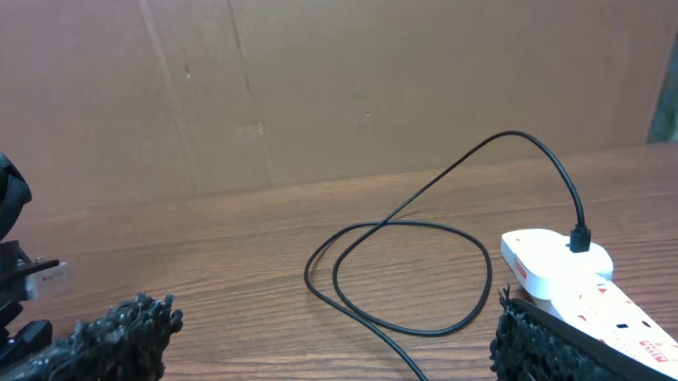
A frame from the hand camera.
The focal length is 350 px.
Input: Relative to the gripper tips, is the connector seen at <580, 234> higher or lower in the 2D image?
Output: Higher
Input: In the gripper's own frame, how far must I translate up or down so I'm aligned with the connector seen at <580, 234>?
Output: 8.1cm down
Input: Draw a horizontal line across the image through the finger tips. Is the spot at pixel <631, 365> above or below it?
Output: Below
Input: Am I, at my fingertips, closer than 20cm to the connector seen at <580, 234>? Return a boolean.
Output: False
